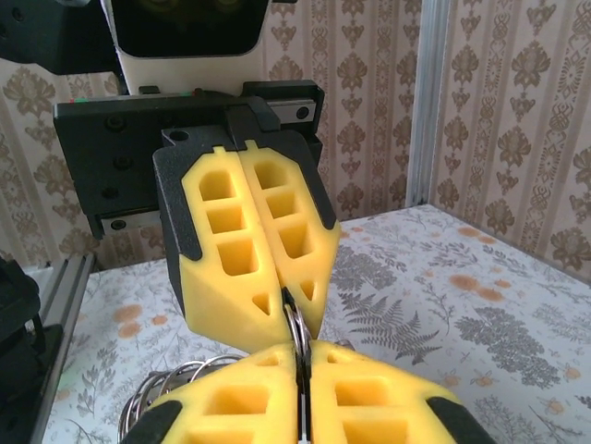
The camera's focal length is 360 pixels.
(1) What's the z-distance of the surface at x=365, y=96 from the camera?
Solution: 30.0 inches
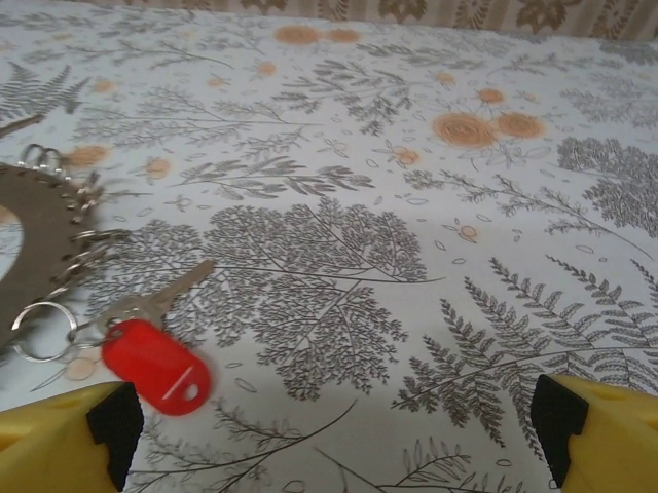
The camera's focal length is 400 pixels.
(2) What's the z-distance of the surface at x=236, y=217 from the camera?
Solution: 8.1 inches
